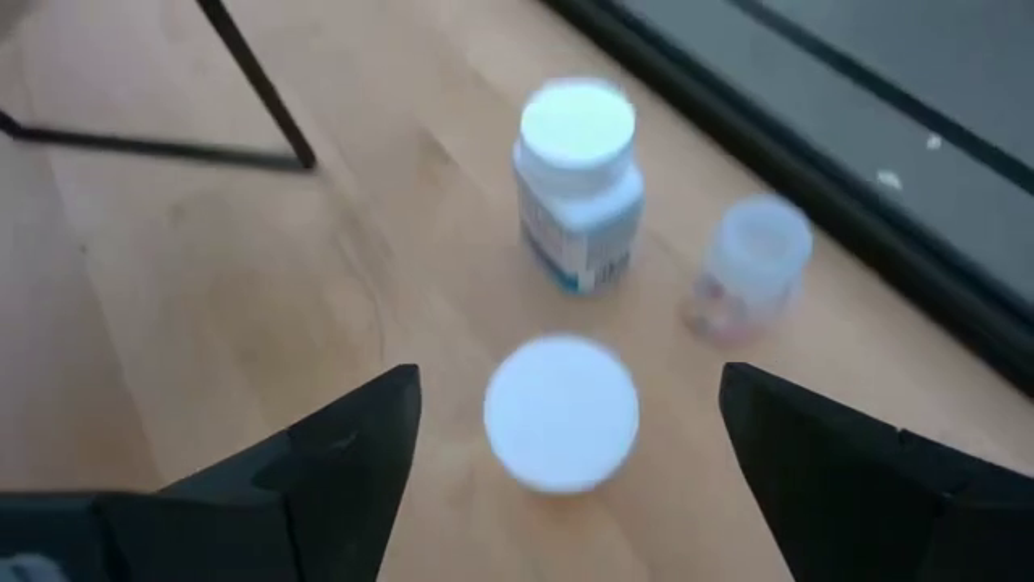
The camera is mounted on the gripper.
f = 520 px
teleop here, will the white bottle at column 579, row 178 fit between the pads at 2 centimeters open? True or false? false
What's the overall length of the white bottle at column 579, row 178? 8.9 centimeters or so.
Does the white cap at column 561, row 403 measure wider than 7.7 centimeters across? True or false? false
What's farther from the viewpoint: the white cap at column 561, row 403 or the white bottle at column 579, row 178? It's the white bottle.
